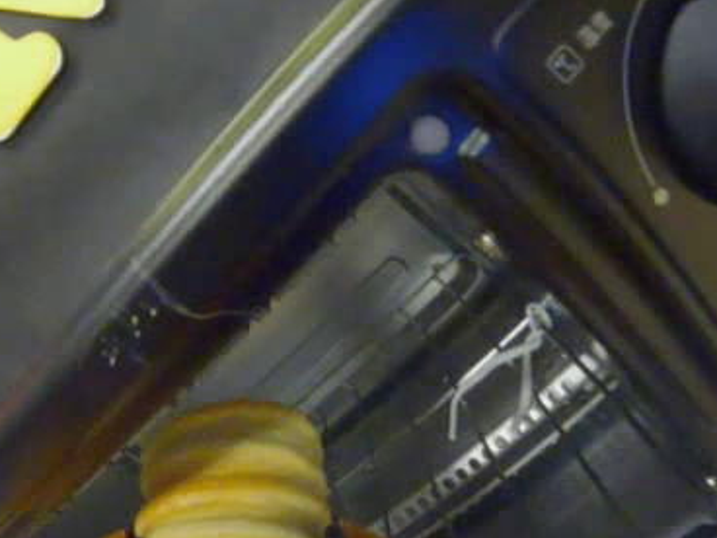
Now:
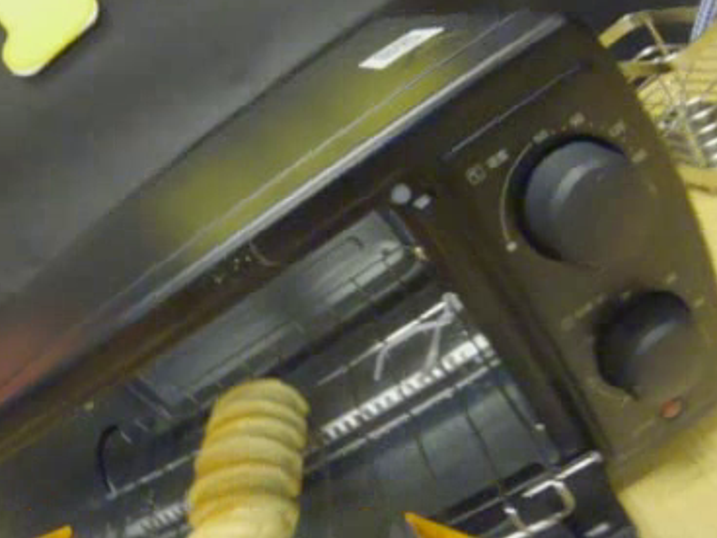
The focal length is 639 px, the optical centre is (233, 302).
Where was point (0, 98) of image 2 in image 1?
out of view
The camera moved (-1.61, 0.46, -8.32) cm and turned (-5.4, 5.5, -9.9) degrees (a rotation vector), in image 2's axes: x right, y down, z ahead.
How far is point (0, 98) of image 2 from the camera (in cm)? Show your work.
Same point in image 1: out of view, so can't triangulate
Depth by eye ≈ 56.8 cm
